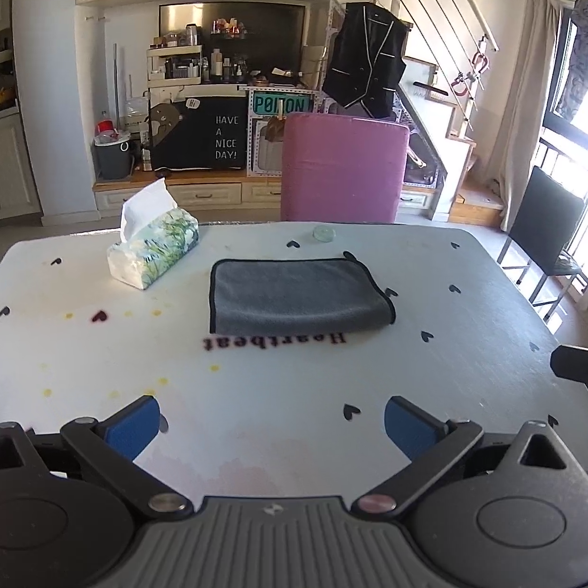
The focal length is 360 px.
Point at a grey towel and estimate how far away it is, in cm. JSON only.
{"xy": [255, 297], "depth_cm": 58.5}
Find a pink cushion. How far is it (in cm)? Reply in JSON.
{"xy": [343, 168], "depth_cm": 189.2}
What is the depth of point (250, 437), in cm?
42.3
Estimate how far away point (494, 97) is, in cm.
211.2
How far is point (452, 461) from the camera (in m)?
0.073
